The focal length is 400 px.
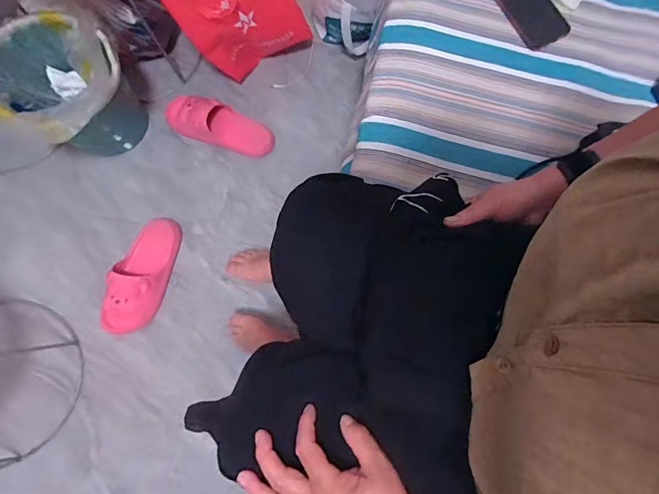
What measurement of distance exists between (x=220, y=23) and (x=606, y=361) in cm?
97.4

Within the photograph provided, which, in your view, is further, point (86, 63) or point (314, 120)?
point (314, 120)

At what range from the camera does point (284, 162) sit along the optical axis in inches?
42.17

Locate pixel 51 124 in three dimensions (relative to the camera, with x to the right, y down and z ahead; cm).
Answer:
(-52.2, -23.9, 82.8)

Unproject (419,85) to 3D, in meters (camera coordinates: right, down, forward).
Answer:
(0.132, -0.235, 0.556)

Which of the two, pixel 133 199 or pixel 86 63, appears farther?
pixel 133 199

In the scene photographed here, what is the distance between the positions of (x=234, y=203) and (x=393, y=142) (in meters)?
0.611

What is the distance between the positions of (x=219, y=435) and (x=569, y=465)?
13.62 inches

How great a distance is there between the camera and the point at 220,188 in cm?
106.4

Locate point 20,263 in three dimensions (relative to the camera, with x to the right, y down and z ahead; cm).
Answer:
(-72.1, 3.3, 105.7)

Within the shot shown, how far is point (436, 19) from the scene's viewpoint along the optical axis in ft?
1.877

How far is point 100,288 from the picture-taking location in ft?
3.364

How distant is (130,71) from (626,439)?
1.278 m

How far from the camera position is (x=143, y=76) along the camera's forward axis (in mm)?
1134

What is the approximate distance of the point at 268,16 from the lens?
3.170 feet

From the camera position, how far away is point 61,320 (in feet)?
3.330

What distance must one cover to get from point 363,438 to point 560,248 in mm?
246

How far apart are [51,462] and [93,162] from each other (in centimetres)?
69.0

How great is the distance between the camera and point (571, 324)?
0.220 m

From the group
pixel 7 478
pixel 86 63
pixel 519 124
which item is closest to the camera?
pixel 519 124

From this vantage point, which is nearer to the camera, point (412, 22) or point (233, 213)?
point (412, 22)

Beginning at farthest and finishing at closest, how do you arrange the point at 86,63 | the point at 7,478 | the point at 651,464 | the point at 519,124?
the point at 7,478
the point at 86,63
the point at 519,124
the point at 651,464

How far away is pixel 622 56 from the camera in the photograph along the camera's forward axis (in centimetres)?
57.7
